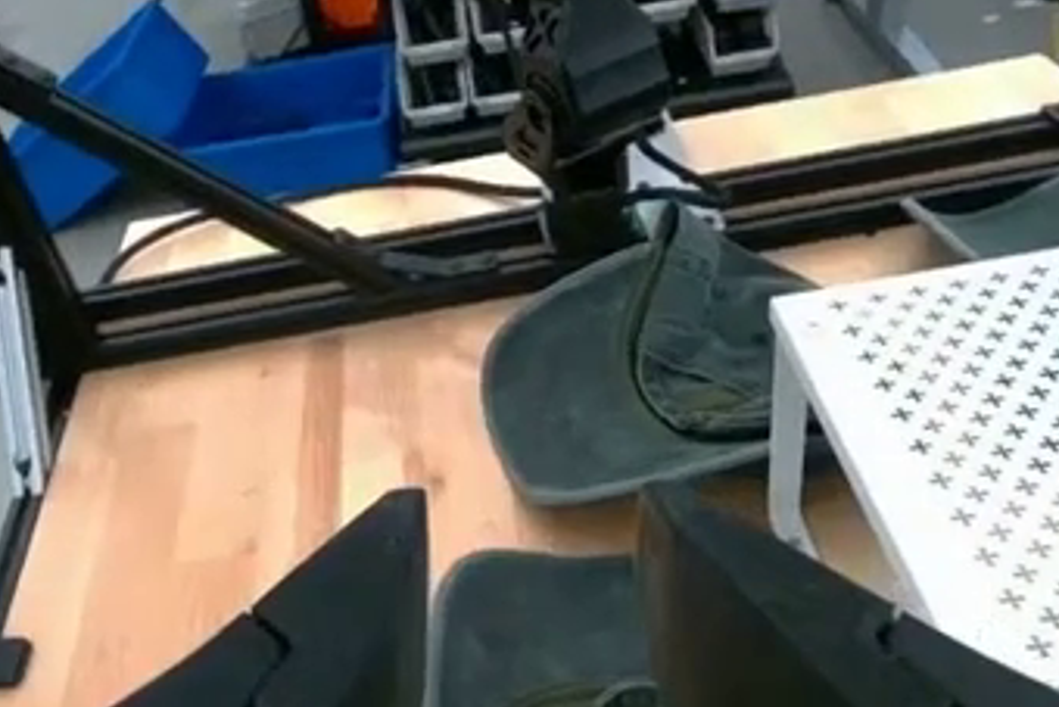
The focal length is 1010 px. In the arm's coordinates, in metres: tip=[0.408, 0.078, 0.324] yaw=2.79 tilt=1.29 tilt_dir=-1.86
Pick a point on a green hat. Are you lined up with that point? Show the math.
Green hat: at (540, 689)
Going straight down, the gripper lands: below the image
Offset right in the image ≈ -0.028 m
Offset up in the image ≈ 0.180 m
Image right, in the arm's axes = (cos(yaw), sin(yaw)) = (cos(2.79), sin(2.79)) = (-0.939, 0.344)
Image up, in the arm's axes = (-sin(yaw), cos(yaw)) = (-0.344, -0.939)
Move = offset right × image right + offset up × image up = -0.028 × (-0.939, 0.344) + 0.180 × (-0.344, -0.939) = (-0.036, -0.179) m
Target = tip + move = (0.408, 0.078) + (-0.036, -0.179) = (0.372, -0.101) m
Distance to move = √((-0.036)² + (-0.179)²) = 0.183 m
Lined up (within 0.02 m)? 0.183 ≥ 0.02, so no
